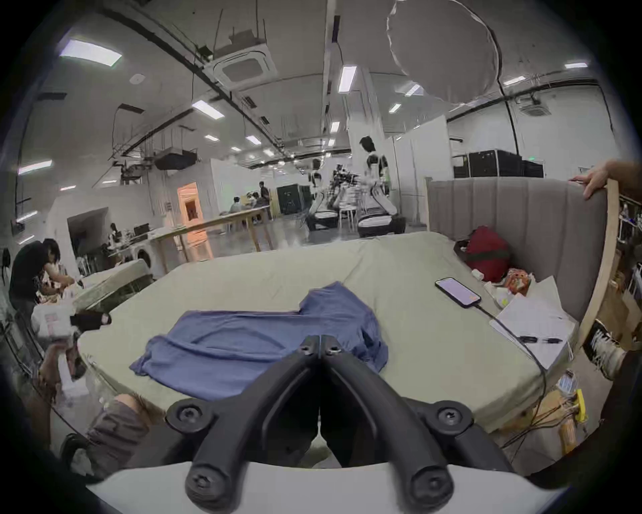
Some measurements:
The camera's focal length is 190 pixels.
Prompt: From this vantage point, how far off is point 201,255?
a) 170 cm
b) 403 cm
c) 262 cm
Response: b

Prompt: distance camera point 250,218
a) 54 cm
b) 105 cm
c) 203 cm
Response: c

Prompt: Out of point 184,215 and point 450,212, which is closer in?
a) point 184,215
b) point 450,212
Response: b

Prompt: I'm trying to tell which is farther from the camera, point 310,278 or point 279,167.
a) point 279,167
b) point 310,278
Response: a

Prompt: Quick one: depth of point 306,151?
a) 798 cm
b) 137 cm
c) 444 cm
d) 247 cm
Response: a

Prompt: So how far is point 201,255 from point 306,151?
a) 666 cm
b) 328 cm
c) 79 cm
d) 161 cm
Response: a

